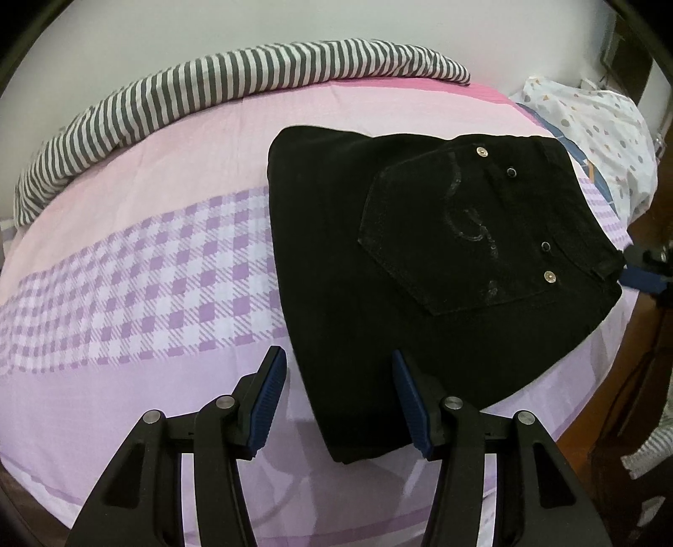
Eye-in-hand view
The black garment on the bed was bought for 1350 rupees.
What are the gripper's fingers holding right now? Nothing clearly gripped
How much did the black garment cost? 1350 rupees
Please compute the straight-line distance between the grey-and-white striped blanket located at 202,80 and pixel 362,433. ~44.9 cm
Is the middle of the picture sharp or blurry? Fairly sharp
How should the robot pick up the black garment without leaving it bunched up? Pinch it by its edges or corners, lift it gently and keep the fabric spread out.
